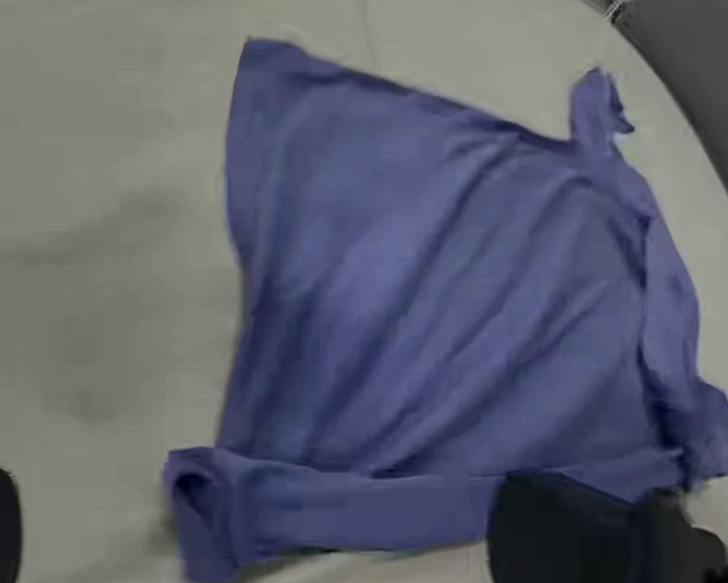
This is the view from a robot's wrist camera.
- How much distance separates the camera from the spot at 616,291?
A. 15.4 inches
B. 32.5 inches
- A
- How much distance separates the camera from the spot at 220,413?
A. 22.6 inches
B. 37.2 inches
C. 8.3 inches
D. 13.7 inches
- C
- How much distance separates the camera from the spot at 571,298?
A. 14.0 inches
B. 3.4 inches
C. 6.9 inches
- A
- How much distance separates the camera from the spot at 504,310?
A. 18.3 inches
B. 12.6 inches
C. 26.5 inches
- B
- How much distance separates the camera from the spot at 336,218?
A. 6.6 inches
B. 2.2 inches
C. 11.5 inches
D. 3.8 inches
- C
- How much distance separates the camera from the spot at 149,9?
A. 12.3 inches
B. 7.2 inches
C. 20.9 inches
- A
